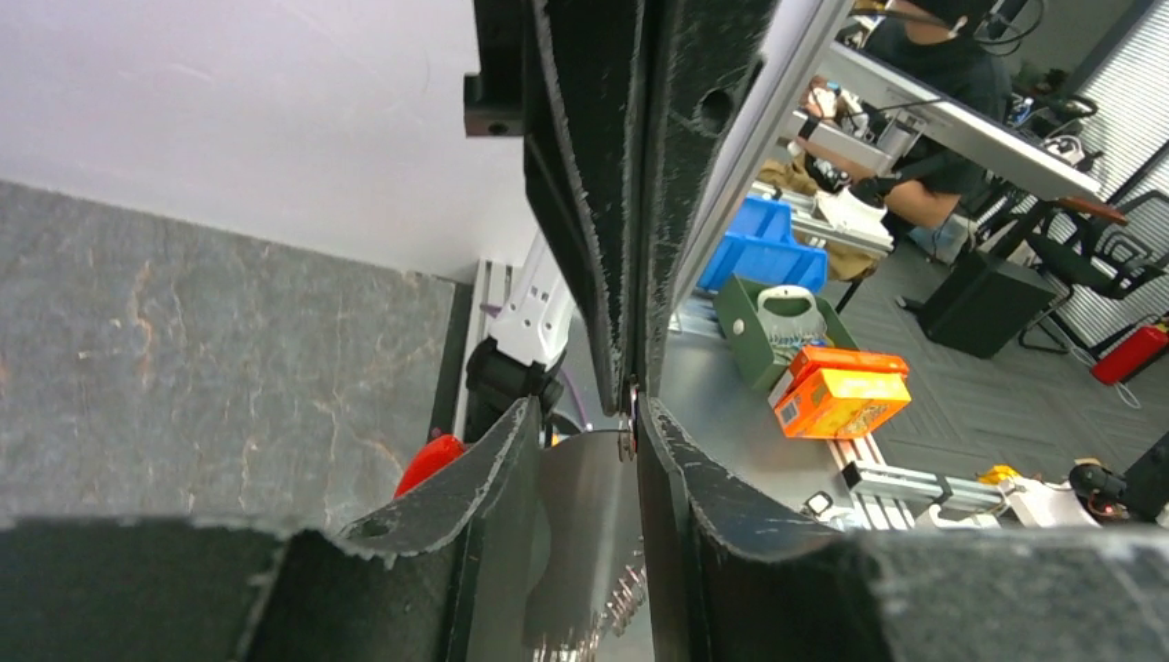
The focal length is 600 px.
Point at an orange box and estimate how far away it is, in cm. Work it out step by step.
Position in the image: (841, 403)
Endpoints: (780, 403), (907, 403)
Size in pixels = 907 − 780 = 127 px
Physical size ≈ 16.0 cm
Distance = focal length × physical size / size in pixels = 600 × 16.0 / 127 = 75.6 cm
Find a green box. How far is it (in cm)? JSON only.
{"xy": [761, 366], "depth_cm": 82.0}
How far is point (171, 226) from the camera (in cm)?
71.0
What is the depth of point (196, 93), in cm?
67.7
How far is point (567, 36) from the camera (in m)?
0.112
